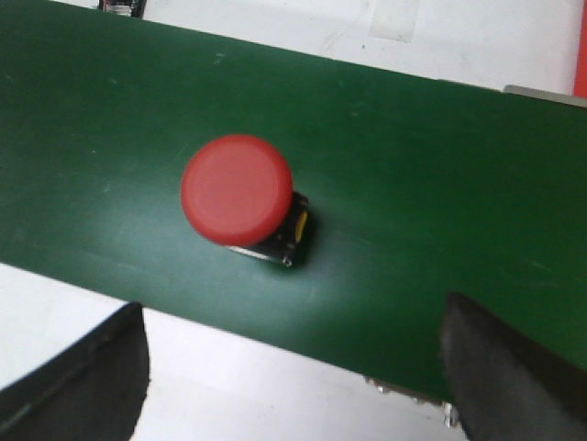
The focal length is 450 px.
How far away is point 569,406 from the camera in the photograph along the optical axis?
2.62 inches

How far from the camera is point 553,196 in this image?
0.703ft

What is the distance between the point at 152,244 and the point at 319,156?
0.311 feet

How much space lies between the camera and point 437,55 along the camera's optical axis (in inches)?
12.31

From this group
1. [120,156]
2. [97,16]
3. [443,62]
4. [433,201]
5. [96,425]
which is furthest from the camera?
[443,62]

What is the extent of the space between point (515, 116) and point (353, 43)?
137mm

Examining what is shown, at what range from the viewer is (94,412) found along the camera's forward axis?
85 millimetres

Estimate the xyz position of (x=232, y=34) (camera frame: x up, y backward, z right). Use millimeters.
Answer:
(128, -331, -42)

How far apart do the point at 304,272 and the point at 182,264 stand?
0.196 ft

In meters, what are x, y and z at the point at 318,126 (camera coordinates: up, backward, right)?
(0.043, -0.234, 0.015)

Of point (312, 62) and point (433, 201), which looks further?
point (312, 62)

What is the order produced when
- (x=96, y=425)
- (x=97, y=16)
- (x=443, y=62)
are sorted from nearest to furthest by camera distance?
(x=96, y=425), (x=97, y=16), (x=443, y=62)

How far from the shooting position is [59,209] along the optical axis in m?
0.235

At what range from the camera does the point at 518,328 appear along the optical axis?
0.202 metres

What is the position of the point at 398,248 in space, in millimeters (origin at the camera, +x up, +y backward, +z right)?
(-18, -215, 51)

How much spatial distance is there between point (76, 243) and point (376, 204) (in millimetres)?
152

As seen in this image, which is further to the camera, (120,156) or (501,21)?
(501,21)

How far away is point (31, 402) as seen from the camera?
72 millimetres

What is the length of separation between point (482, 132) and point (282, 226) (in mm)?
118

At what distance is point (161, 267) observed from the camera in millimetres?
223

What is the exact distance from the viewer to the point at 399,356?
204 mm

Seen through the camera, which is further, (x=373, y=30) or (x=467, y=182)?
(x=373, y=30)

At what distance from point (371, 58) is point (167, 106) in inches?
5.97
